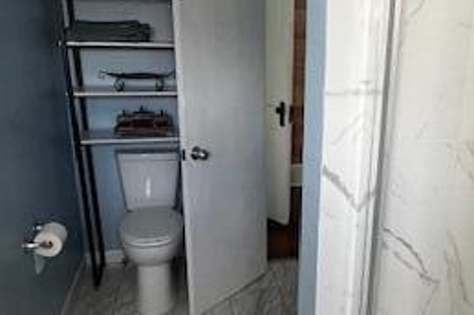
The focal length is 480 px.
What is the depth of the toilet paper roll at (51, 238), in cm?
165.0
